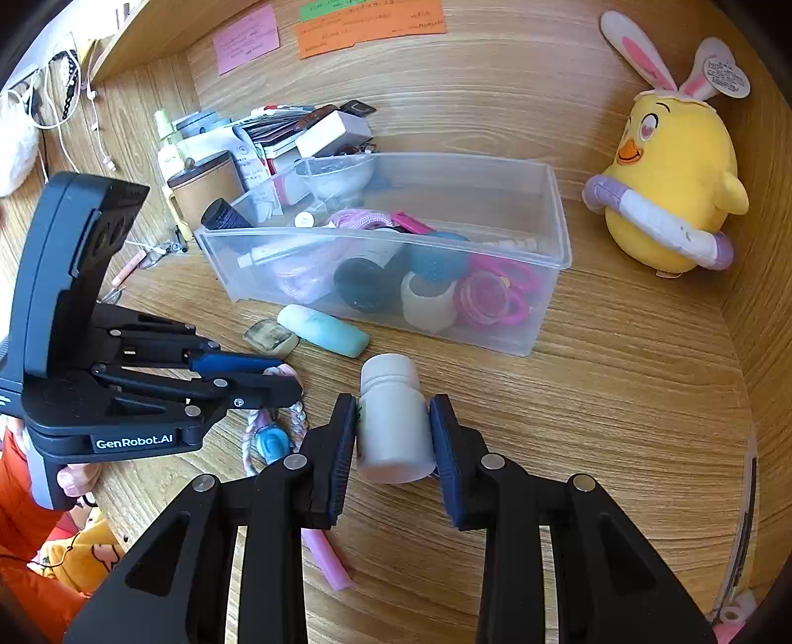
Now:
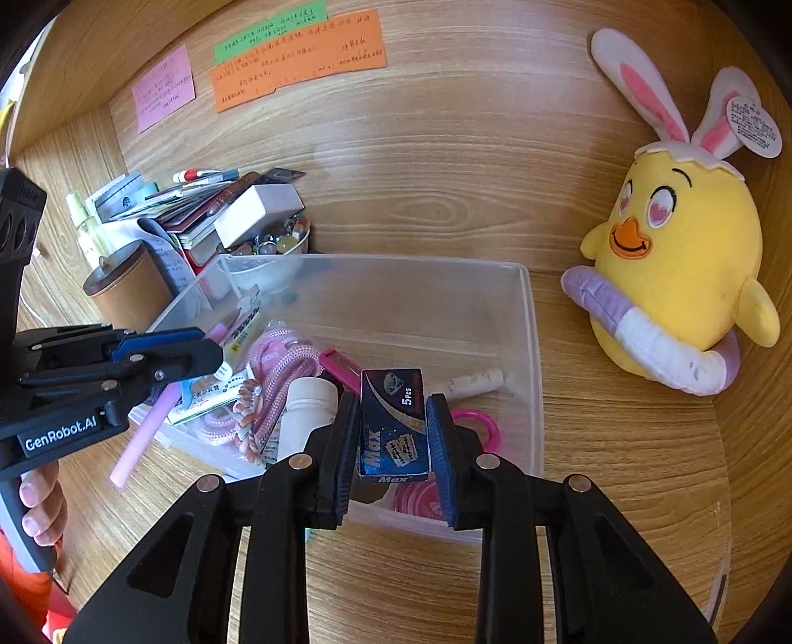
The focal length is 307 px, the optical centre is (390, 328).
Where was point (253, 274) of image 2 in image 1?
[330, 177]
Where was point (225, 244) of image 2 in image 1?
[305, 157]
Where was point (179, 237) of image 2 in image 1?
[264, 147]
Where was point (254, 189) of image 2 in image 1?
[335, 114]
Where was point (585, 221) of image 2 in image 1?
[603, 159]
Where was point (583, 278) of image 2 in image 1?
[596, 179]
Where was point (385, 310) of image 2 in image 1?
[443, 200]
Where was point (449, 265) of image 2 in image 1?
[495, 161]
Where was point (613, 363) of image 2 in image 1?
[627, 256]
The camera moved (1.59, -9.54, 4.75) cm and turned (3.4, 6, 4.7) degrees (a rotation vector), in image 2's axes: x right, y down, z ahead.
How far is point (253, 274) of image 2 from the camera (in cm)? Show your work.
Match in image 1: (330, 177)
Lens distortion: too large to triangulate
Depth by eye ~ 24.9 cm
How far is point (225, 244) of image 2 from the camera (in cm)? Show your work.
Match in image 1: (305, 157)
Lens distortion: too large to triangulate
Depth by eye ~ 28.1 cm
